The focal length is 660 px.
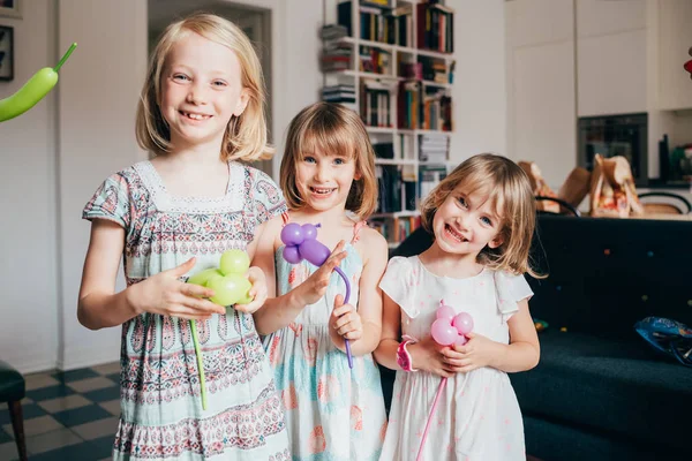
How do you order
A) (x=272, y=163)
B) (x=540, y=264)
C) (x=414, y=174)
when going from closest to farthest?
(x=540, y=264)
(x=272, y=163)
(x=414, y=174)

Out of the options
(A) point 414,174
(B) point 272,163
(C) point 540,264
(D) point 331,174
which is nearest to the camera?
(D) point 331,174

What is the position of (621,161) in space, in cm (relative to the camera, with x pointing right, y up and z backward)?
(125, 31, -302)

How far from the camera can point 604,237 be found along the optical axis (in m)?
2.57

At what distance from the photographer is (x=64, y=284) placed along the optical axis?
151 inches

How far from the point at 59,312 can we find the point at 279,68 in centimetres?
219

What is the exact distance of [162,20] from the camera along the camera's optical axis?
20.8ft

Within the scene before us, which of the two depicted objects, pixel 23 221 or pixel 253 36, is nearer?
pixel 23 221

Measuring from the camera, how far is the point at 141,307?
95 centimetres

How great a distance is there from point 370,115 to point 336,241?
150 inches

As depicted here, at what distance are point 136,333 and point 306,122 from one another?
61 cm

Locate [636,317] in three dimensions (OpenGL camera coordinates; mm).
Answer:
(1080, -324, -2463)

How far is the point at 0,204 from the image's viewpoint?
364 cm

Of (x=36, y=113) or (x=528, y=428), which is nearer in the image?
(x=528, y=428)

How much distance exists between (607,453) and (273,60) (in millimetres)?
3483

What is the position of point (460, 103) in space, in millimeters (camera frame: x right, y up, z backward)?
(1082, 1202, -6238)

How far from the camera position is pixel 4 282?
3.69m

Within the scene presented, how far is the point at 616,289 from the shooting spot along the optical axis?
253cm

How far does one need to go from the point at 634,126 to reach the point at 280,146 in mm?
3655

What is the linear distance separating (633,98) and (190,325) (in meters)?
6.19

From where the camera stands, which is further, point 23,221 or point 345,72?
point 345,72

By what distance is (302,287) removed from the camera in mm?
1146

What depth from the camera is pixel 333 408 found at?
136cm
